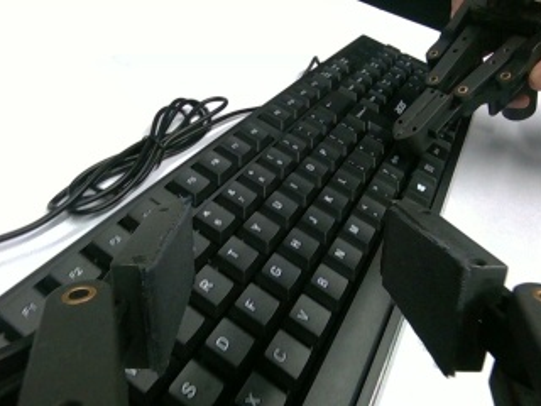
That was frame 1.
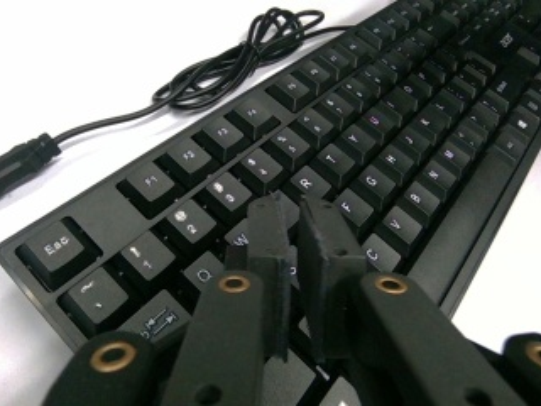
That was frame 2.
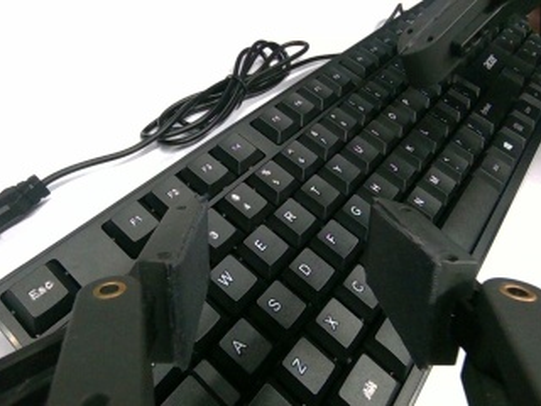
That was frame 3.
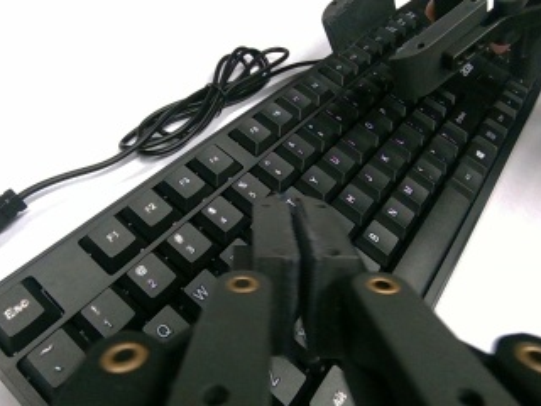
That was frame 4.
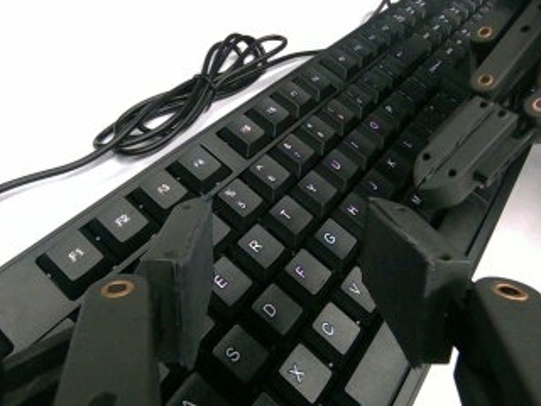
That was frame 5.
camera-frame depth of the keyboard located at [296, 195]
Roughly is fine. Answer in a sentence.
The keyboard located at [296, 195] appears at a camera distance of 155 mm.
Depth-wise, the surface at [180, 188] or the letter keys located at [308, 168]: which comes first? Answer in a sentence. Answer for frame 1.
Looking at the surface at [180, 188] and the letter keys located at [308, 168], what sits nearer the lens is the surface at [180, 188].
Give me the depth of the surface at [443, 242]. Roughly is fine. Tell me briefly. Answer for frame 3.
The surface at [443, 242] sits 77 mm from the camera.
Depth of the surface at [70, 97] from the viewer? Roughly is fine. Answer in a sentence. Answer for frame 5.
The z-distance from the camera to the surface at [70, 97] is 179 mm.
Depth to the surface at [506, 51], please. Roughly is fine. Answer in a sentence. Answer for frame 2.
The picture puts the surface at [506, 51] at a depth of 262 mm.
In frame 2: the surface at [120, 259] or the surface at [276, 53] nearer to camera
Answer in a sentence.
Of the two, the surface at [120, 259] and the surface at [276, 53], the one nearest the camera is the surface at [120, 259].
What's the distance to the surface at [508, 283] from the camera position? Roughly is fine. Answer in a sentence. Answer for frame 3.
Relative to the camera, the surface at [508, 283] sits at a depth of 69 mm.
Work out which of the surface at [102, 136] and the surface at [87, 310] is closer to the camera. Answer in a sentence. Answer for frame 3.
Of the two, the surface at [102, 136] and the surface at [87, 310], the one nearest the camera is the surface at [87, 310].
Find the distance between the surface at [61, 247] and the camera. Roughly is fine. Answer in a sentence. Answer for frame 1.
The surface at [61, 247] has a depth from the camera of 162 mm.
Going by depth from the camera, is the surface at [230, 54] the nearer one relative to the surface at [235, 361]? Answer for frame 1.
no
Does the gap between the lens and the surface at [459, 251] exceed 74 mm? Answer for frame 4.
yes
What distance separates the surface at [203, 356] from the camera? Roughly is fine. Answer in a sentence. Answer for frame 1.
Along the camera's viewing axis, the surface at [203, 356] is 128 mm out.
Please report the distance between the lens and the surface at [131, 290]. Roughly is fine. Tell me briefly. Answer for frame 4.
The depth of the surface at [131, 290] is 131 mm.
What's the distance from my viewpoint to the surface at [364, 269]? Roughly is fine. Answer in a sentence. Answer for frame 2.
From where the picture was taken, the surface at [364, 269] is about 77 mm away.
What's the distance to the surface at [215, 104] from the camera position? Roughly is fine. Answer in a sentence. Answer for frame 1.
Along the camera's viewing axis, the surface at [215, 104] is 267 mm out.
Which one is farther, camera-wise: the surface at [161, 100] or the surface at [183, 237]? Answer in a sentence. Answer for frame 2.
Between the surface at [161, 100] and the surface at [183, 237], the object deeper in the scene is the surface at [161, 100].
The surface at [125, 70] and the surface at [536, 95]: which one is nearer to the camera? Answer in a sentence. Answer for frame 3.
Out of the surface at [125, 70] and the surface at [536, 95], closest to the camera is the surface at [125, 70].
